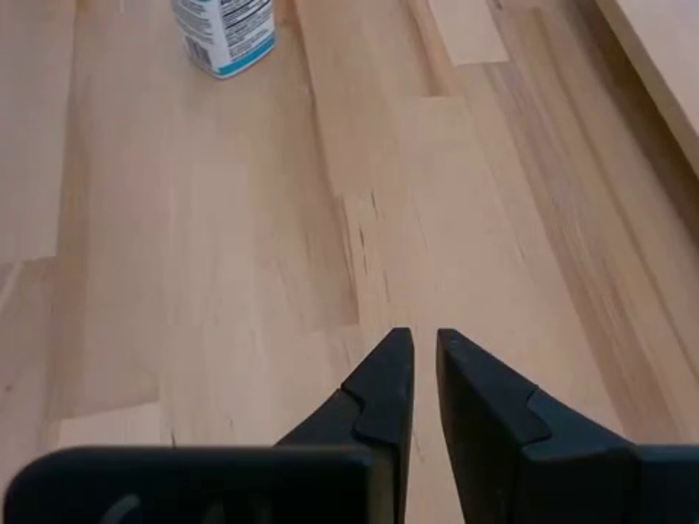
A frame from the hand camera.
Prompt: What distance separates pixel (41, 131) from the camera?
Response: Maybe 27.1 cm.

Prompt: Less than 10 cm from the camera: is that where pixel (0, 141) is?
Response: no

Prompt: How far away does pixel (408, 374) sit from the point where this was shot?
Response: Maybe 8.0 cm.

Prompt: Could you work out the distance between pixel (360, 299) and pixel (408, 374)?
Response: 15.5 cm or so.

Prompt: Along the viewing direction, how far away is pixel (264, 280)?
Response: Looks like 23.8 cm.

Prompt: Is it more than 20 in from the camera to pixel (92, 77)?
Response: no

